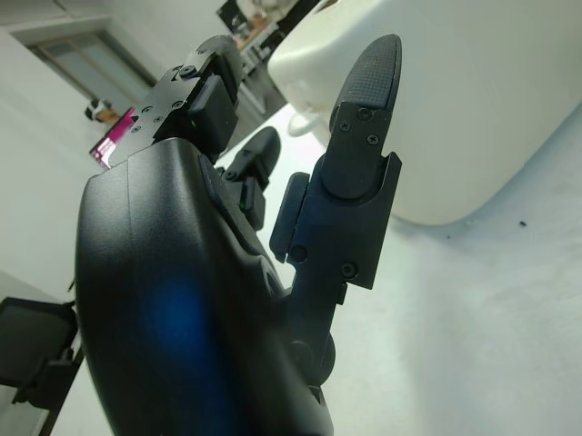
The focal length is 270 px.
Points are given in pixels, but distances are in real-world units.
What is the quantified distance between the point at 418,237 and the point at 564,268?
7.7cm

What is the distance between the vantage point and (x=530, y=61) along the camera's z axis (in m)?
0.14

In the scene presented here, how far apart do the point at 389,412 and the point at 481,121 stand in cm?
16.4

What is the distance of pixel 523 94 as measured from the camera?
144mm

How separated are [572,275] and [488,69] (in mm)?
109

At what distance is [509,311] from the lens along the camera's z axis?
0.14 m

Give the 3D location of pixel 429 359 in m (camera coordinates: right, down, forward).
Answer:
(0.079, 0.081, 0.146)

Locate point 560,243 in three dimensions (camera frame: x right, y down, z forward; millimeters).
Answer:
(145, 17, 138)

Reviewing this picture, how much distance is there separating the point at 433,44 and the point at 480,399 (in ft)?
0.54

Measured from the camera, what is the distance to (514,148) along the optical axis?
0.516ft

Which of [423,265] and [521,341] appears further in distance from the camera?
[423,265]

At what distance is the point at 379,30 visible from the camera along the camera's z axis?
11.6cm

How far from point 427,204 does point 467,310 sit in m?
0.06

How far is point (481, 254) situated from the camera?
0.16 meters

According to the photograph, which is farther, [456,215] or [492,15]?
[456,215]

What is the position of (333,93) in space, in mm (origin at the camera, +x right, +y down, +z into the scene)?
(24, -59, 134)

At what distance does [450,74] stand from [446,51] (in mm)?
11

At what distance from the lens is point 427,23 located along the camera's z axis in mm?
117

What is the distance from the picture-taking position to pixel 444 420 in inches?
5.02

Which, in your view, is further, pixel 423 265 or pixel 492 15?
pixel 423 265

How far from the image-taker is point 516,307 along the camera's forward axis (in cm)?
13.5
